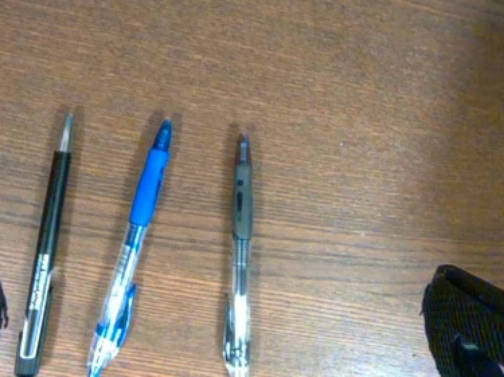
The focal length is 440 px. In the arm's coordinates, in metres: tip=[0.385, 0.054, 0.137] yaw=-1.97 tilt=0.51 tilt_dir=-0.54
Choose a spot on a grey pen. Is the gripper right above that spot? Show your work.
Grey pen: at (237, 332)
Going straight down, the gripper lands at: (199, 210)
Offset right in the image ≈ 0.021 m
Offset up in the image ≈ -0.064 m
Image right, in the arm's axes = (cos(yaw), sin(yaw)) = (cos(-1.97), sin(-1.97)) = (-0.389, -0.921)
Image up, in the arm's axes = (-sin(yaw), cos(yaw)) = (0.921, -0.389)
Move = offset right · image right + offset up · image up = 0.021 · (-0.389, -0.921) + (-0.064) · (0.921, -0.389) = (-0.067, 0.006) m
New position = tip + move = (0.385, 0.054) + (-0.067, 0.006) = (0.318, 0.060) m
Length of the move = √((-0.067)² + 0.006²) = 0.067 m
Lined up (within 0.02 m)? 0.067 ≥ 0.02, so no
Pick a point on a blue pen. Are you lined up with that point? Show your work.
Blue pen: at (114, 322)
Going straight down, the gripper lands at: (199, 210)
Offset right in the image ≈ -0.043 m
Offset up in the image ≈ -0.057 m
Image right, in the arm's axes = (cos(yaw), sin(yaw)) = (cos(-1.97), sin(-1.97)) = (-0.389, -0.921)
Image up, in the arm's axes = (-sin(yaw), cos(yaw)) = (0.921, -0.389)
Move = offset right · image right + offset up · image up = -0.043 · (-0.389, -0.921) + (-0.057) · (0.921, -0.389) = (-0.036, 0.062) m
New position = tip + move = (0.385, 0.054) + (-0.036, 0.062) = (0.349, 0.116) m
Length of the move = √((-0.036)² + 0.062²) = 0.072 m
Lined up (within 0.02 m)? 0.072 ≥ 0.02, so no
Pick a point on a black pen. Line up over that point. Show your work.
Black pen: at (30, 342)
Going straight down, the gripper lands at: (199, 210)
Offset right in the image ≈ -0.085 m
Offset up in the image ≈ -0.066 m
Image right, in the arm's axes = (cos(yaw), sin(yaw)) = (cos(-1.97), sin(-1.97)) = (-0.389, -0.921)
Image up, in the arm's axes = (-sin(yaw), cos(yaw)) = (0.921, -0.389)
Move = offset right · image right + offset up · image up = -0.085 · (-0.389, -0.921) + (-0.066) · (0.921, -0.389) = (-0.028, 0.104) m
New position = tip + move = (0.385, 0.054) + (-0.028, 0.104) = (0.357, 0.158) m
Length of the move = √((-0.028)² + 0.104²) = 0.108 m
Lined up to begin with (within 0.02 m)? 0.108 ≥ 0.02, so no
